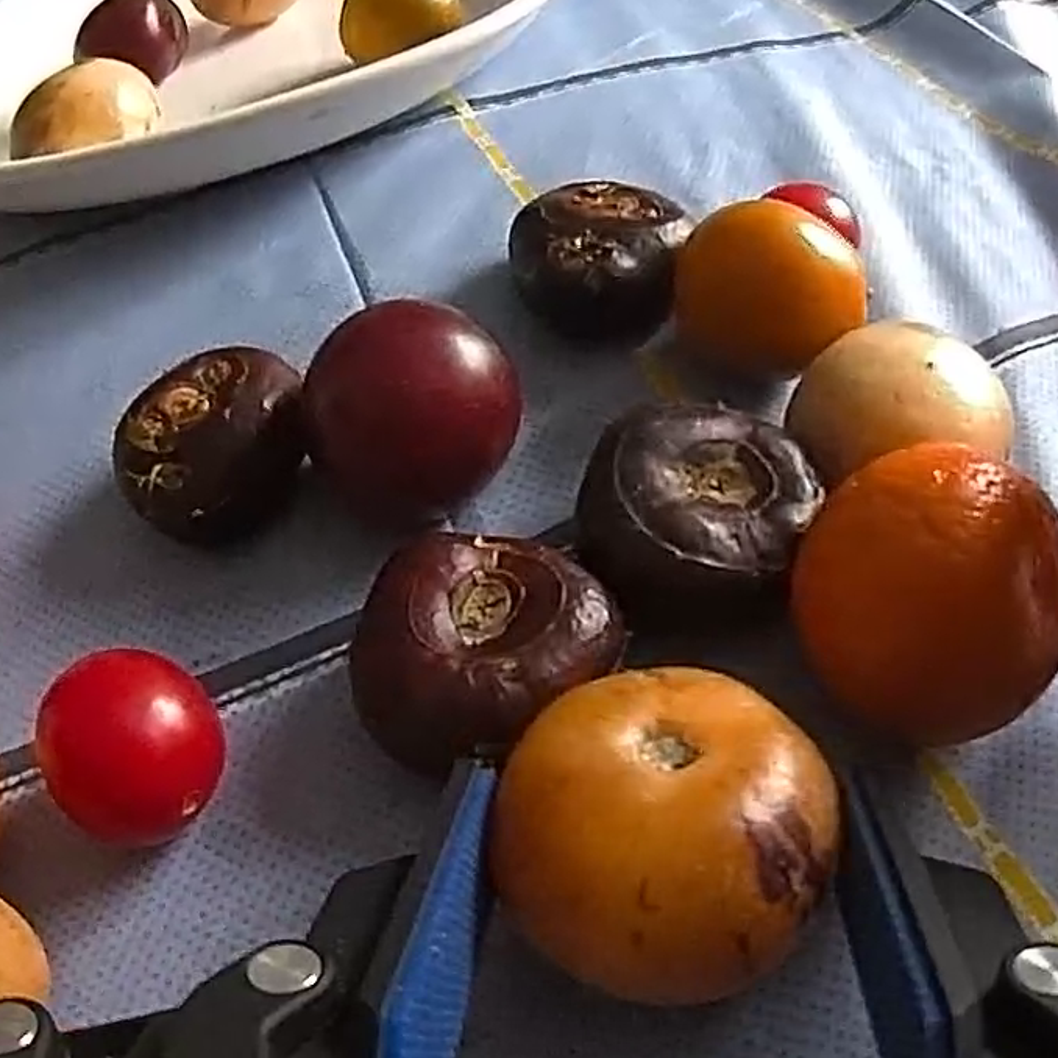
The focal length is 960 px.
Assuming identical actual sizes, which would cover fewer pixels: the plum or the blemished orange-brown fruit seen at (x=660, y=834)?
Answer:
The plum
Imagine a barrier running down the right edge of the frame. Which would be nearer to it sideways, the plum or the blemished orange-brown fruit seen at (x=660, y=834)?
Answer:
The blemished orange-brown fruit
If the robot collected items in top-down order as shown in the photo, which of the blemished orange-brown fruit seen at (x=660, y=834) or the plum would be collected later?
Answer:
The blemished orange-brown fruit
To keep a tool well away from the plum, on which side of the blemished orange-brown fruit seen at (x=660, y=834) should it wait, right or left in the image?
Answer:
Right
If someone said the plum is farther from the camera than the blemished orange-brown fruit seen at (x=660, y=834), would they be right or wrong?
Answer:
Right
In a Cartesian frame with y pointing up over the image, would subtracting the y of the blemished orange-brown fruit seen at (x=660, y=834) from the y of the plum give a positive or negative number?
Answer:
Positive
